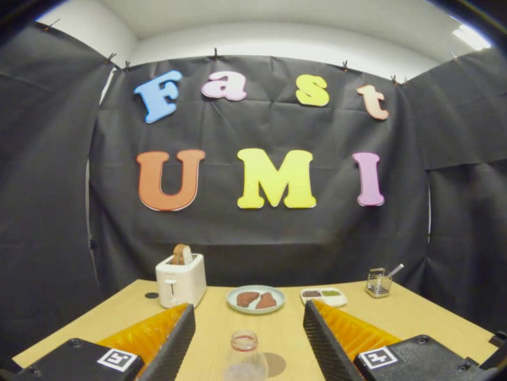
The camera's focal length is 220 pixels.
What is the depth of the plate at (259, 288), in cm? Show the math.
True size ≈ 18.6 cm
Opposite edges: (226, 299), (284, 299)
Apparent size = 284 - 226 = 58 px
Distance from the camera = focal length × true size / apparent size = 220 × 18.6 / 58 = 70.6 cm
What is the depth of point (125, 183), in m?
0.841
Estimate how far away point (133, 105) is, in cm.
83.3
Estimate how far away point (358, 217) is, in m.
0.895
